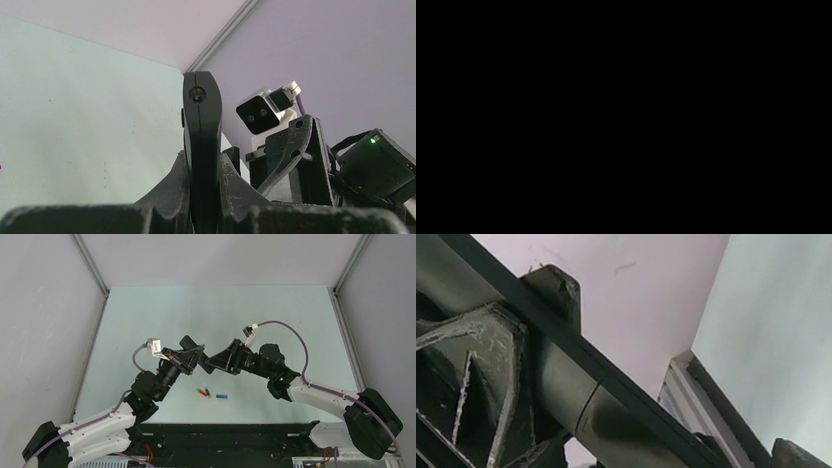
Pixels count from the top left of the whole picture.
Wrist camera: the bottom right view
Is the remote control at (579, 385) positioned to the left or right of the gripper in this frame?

Left.

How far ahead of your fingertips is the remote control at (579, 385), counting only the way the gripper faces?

~0.015 m.

